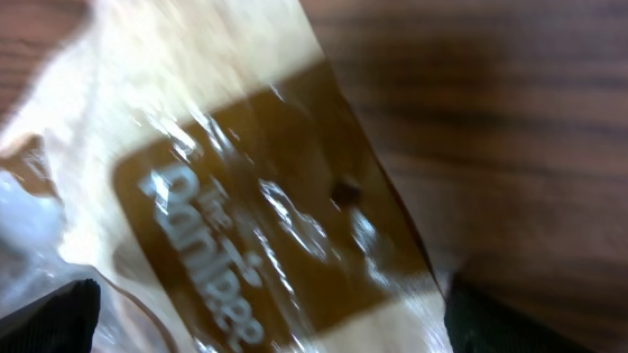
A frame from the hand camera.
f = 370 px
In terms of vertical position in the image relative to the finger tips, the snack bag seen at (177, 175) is further up.
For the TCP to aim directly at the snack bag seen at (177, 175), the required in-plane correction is 30 mm to the left and 23 mm up.
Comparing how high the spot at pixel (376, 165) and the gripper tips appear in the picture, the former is higher.
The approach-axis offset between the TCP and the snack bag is 28 mm.
